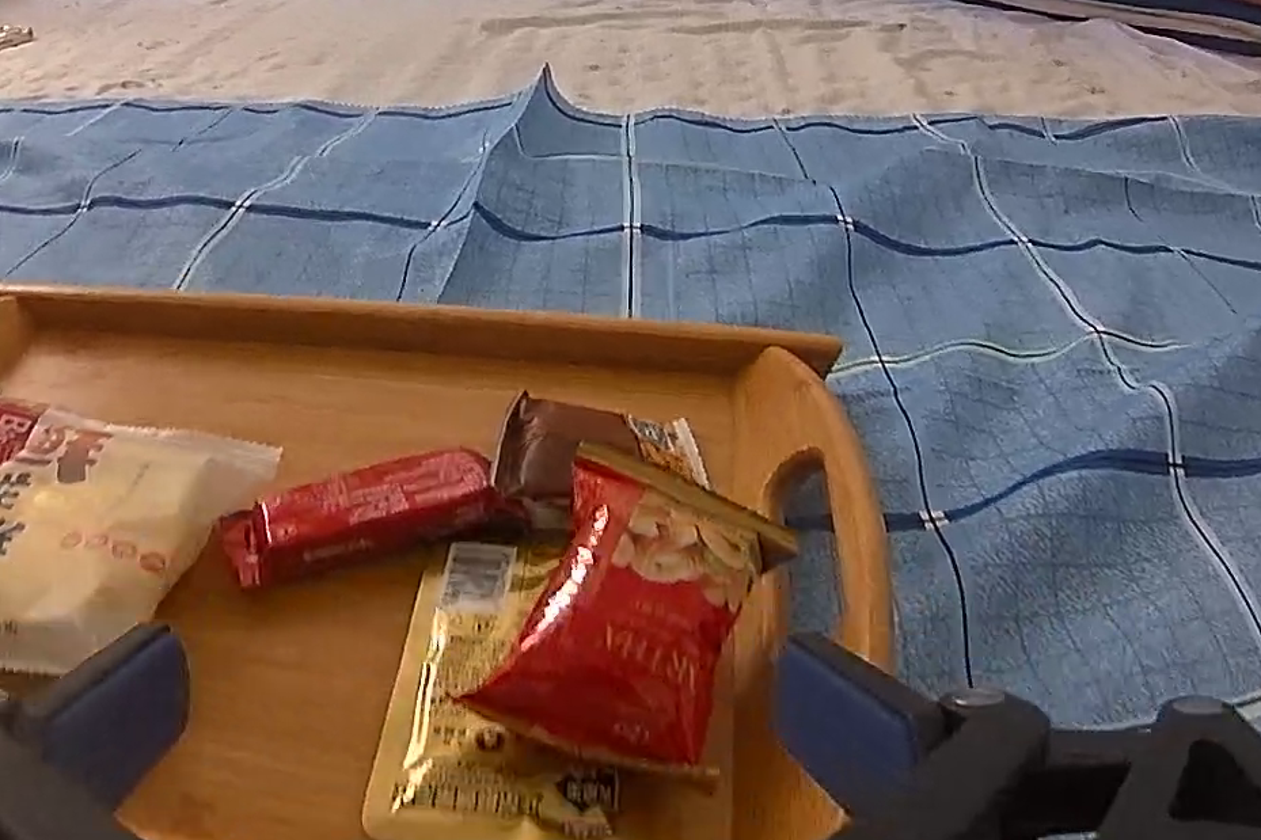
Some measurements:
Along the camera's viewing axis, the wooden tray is 39.4 cm out.
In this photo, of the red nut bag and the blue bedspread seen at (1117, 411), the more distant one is the blue bedspread.
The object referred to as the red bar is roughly 8.3 cm long.
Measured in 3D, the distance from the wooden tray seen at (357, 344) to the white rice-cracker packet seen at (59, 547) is 16.3 cm.
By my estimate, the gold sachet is 23.6 cm from the camera.
